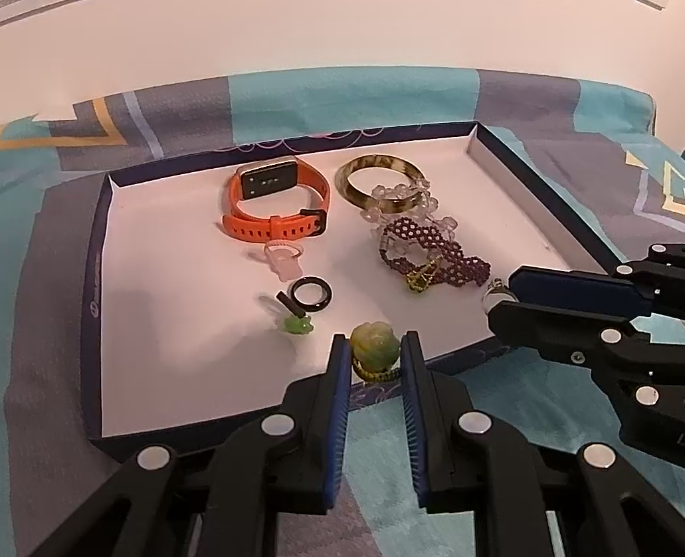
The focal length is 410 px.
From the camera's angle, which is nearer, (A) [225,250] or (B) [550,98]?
(A) [225,250]

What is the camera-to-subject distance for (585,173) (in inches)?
13.03

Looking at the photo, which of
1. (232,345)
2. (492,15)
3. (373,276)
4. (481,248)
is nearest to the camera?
(232,345)

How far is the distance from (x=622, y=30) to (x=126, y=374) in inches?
25.50

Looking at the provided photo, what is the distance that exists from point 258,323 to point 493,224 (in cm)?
17.4

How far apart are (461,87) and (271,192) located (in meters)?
0.239

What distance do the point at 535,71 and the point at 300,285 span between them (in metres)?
0.393

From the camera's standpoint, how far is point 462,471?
71mm

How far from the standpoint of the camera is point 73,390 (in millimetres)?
169

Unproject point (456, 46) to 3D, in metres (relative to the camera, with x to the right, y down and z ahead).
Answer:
(0.113, -0.235, 0.356)

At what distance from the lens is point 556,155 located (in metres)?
0.345

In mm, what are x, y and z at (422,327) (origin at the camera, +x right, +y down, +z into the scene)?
(43, 26, 214)

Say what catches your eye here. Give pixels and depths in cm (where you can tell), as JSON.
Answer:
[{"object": "tortoiseshell bangle", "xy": [383, 177]}, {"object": "green-stone ring", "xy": [373, 347]}, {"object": "maroon beaded bracelet", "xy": [432, 256]}, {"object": "orange watch", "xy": [273, 203], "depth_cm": 27.0}, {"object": "shallow navy tray", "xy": [98, 279], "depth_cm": 19.2}, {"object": "small green-bead ring", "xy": [297, 322]}]

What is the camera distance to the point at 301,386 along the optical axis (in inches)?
3.98

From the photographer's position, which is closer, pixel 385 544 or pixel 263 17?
pixel 385 544

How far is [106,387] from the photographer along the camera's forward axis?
0.161 meters

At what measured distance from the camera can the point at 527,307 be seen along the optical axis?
13.7 cm

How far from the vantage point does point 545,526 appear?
0.168 ft
